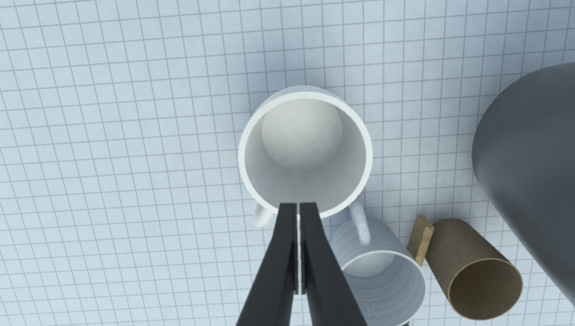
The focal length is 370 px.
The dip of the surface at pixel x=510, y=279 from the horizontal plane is 89°.
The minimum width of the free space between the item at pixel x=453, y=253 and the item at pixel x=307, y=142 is 11.8 centimeters.
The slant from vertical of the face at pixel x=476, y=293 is 2°.
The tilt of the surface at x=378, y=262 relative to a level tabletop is 0°.
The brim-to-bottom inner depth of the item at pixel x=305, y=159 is 8.6 centimeters.
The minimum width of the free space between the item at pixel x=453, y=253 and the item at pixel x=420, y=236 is 0.3 centimeters.
